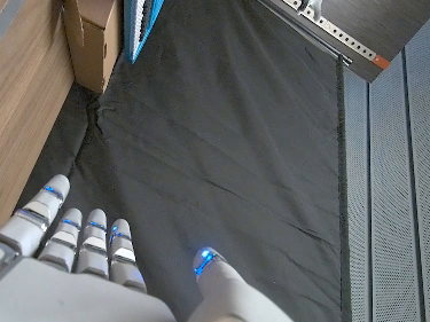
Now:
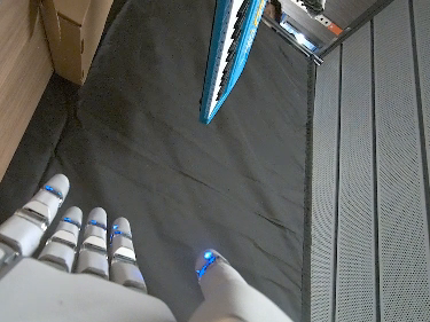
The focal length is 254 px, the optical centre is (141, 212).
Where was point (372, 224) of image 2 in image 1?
[412, 232]
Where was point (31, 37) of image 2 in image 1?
[53, 42]
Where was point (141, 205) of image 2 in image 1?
[165, 215]
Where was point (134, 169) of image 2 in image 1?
[157, 177]
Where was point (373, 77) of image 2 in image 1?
[405, 76]
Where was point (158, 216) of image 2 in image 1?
[183, 227]
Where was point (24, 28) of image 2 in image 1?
[47, 32]
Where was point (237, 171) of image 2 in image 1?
[266, 178]
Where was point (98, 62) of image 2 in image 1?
[118, 69]
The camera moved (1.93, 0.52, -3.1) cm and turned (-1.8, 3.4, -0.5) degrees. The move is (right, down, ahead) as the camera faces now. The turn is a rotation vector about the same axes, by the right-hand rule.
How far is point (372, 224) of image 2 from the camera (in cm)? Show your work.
Match in image 1: (412, 232)
Lens distortion: small
Without the rotation = (412, 232) rotated by (1.8, -3.4, 0.5) degrees = (381, 225)
Disparity in x = 381 - 372 = 9 px, too small to triangulate
Depth by eye ≈ 133.7 cm
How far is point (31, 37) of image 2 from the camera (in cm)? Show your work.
Match in image 1: (53, 42)
Lens distortion: small, but non-square pixels can throw off triangulation
Depth by eye ≈ 37.2 cm
